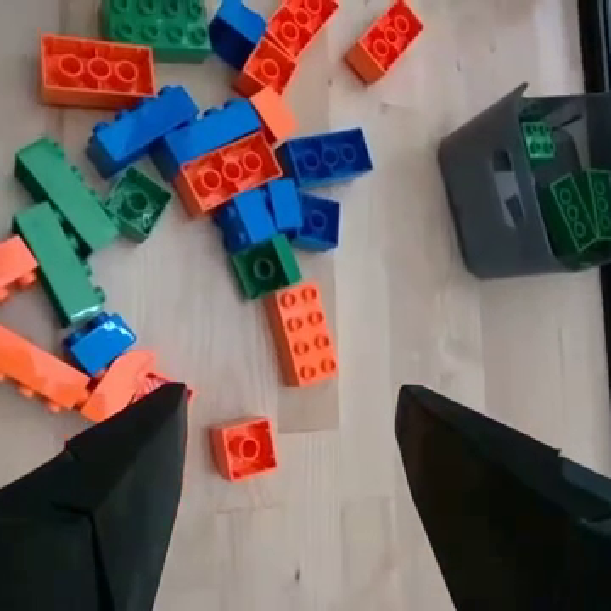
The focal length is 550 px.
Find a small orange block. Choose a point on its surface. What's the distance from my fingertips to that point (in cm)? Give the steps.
Where the fingertips would meet: pixel (300, 401), depth ~ 10.9 cm
Small orange block: pixel (245, 445), depth ~ 33.7 cm
Forward = object depth - fingertip depth = 33.7 - 10.9 = 22.8 cm
Right of the fingertips ~ -1.2 cm
Down from the fingertips ~ 6.6 cm
Total distance = sqrt(forward**2 + right**2 + down**2) = sqrt(22.8**2 + (-1.2)**2 + 6.6**2) = 23.8 cm
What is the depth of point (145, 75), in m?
0.328
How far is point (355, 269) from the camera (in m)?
0.405
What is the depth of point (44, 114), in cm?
32.2
